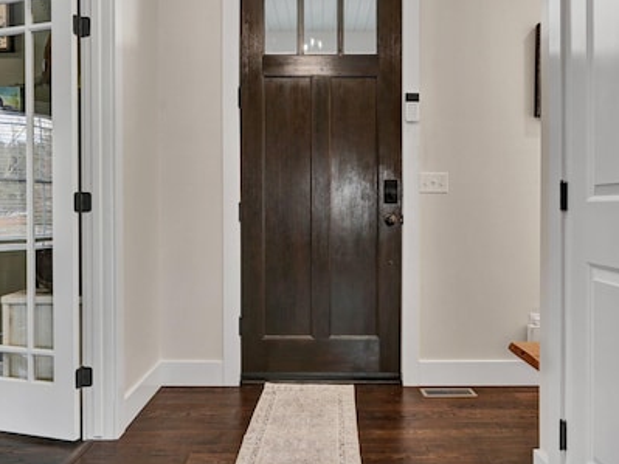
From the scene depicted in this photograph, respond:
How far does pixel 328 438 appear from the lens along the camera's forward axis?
2.58 m

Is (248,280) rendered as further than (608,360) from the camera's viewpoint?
Yes

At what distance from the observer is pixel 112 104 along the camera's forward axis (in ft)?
8.52

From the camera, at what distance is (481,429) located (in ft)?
8.93

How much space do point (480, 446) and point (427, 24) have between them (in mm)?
2193

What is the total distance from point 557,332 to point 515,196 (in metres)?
1.62

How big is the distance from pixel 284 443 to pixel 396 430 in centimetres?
52

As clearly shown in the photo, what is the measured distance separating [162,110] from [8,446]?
5.95 feet

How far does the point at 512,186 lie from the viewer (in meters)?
3.39

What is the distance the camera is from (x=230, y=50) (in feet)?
11.0

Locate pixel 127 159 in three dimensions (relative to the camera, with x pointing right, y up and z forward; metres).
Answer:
(-0.83, 0.34, 2.81)

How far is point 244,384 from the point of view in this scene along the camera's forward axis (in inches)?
135

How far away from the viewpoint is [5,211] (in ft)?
8.89

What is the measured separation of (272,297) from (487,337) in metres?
1.22

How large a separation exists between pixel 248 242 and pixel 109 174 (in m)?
1.02

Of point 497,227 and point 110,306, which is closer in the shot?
point 110,306

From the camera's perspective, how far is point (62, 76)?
2.56 metres

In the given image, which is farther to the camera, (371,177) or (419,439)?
(371,177)

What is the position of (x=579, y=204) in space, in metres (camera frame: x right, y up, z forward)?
(0.79, 0.08, 1.78)

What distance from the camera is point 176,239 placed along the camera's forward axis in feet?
11.2

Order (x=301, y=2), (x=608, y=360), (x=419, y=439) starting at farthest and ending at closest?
(x=301, y=2)
(x=419, y=439)
(x=608, y=360)

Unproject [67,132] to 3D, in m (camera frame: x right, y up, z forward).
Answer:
(-1.02, 0.42, 2.57)

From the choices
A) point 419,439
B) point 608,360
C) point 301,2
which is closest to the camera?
point 608,360
